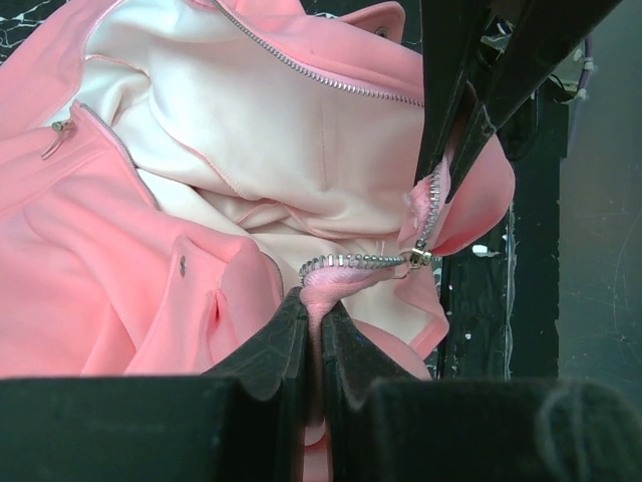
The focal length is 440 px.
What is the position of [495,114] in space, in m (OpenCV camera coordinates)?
(0.060, -0.043, 0.149)

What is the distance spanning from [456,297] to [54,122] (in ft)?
1.395

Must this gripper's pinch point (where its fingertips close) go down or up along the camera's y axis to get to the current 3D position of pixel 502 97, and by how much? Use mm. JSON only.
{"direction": "up", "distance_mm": 67}

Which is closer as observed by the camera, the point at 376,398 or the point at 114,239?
the point at 376,398

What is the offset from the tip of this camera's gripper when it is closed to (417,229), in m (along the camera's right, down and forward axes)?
(0.041, -0.024, 0.025)

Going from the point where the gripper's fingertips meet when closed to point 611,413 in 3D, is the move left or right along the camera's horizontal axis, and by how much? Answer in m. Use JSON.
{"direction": "right", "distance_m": 0.024}

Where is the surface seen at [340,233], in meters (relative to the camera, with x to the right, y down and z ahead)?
(0.019, -0.007, 0.423)

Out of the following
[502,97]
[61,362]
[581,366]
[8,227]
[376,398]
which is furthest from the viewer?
[581,366]

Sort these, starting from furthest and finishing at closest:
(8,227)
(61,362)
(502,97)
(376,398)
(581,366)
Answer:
1. (581,366)
2. (8,227)
3. (61,362)
4. (502,97)
5. (376,398)

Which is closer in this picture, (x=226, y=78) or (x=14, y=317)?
(x=14, y=317)

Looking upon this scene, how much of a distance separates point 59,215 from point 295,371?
0.378 m

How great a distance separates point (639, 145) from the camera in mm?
489

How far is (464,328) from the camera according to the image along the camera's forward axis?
447mm

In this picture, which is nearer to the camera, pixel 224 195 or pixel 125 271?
pixel 125 271

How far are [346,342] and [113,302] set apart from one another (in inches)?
12.57

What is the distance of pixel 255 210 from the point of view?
421 millimetres

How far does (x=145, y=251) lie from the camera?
14.26 inches

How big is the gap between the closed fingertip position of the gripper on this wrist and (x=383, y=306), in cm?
27.9

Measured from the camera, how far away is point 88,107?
0.418m

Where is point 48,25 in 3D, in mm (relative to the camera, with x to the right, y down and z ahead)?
(-296, -234, 469)

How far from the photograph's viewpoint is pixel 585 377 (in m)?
0.443

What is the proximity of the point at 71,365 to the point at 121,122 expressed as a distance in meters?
0.235

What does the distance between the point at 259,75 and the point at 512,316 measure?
350 mm

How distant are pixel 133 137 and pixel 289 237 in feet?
0.588

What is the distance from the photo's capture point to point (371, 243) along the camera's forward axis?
0.433 metres

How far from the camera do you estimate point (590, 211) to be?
1.549 ft

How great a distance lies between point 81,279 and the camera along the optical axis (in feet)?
1.266
